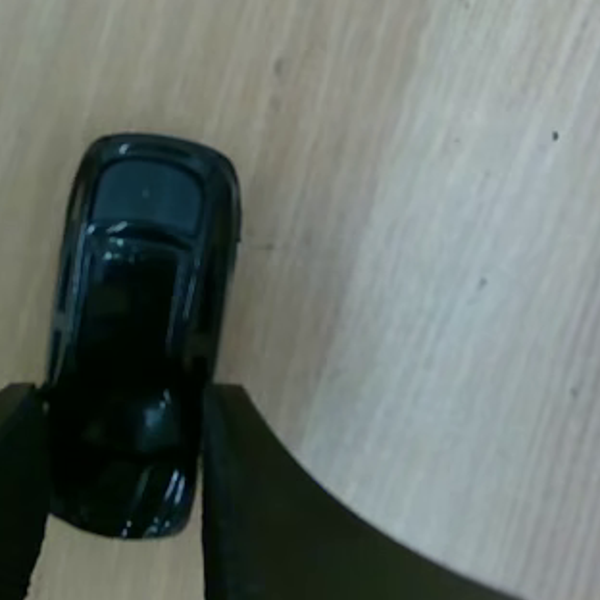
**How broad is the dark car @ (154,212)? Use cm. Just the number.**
2.6

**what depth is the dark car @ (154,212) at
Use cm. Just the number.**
11.5

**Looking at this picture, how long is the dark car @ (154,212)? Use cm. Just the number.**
6.4

